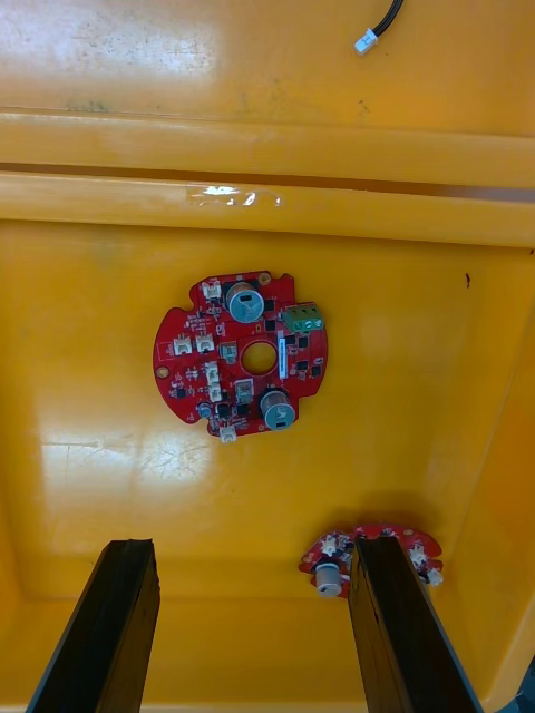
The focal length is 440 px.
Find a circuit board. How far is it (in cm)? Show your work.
Pixel: (200, 362)
Endpoints: (155, 373), (326, 335)
Size in the image = √((326 - 155)² + (373 - 335)²) = 175 px
True size ≈ 9.1 cm
Distance = focal length · true size / size in the image = 440 · 9.1 / 175 = 22.9 cm
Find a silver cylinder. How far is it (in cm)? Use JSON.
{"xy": [244, 303], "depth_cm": 19.8}
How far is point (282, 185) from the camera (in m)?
0.144
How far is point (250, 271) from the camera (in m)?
0.219
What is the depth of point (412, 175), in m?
0.142
